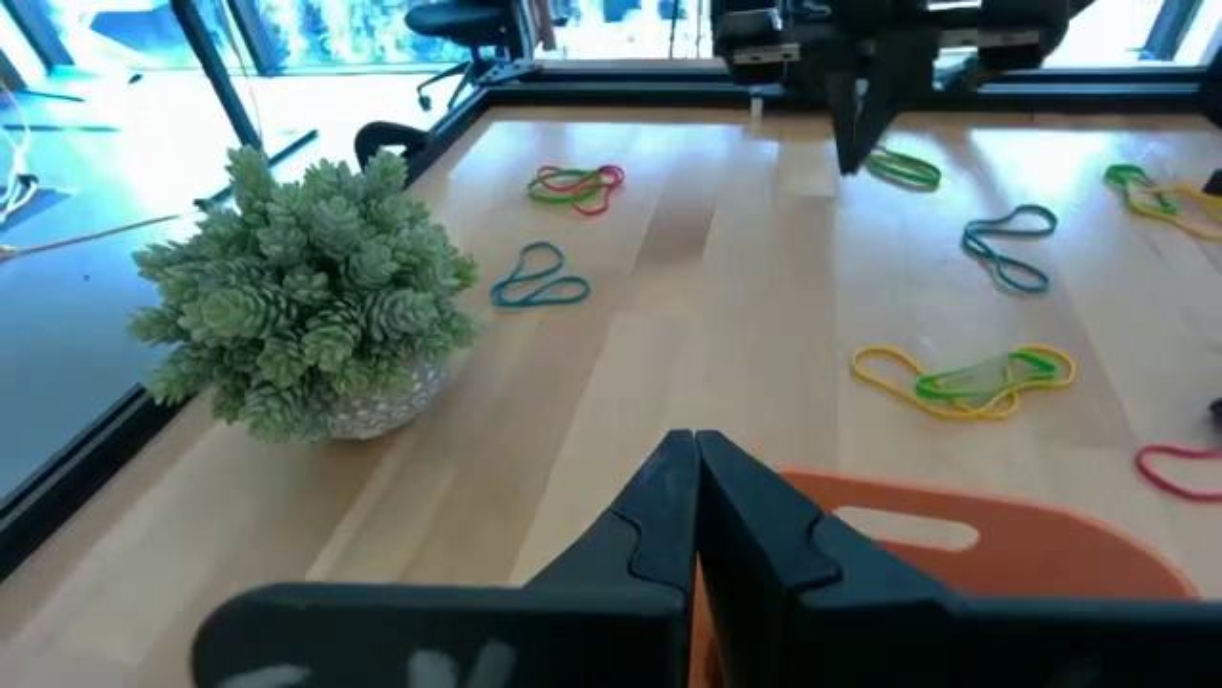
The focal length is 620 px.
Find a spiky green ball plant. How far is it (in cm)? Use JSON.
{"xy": [304, 297], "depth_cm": 25.9}
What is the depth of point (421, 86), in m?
3.210
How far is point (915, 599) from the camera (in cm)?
3.8
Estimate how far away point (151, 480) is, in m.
0.331
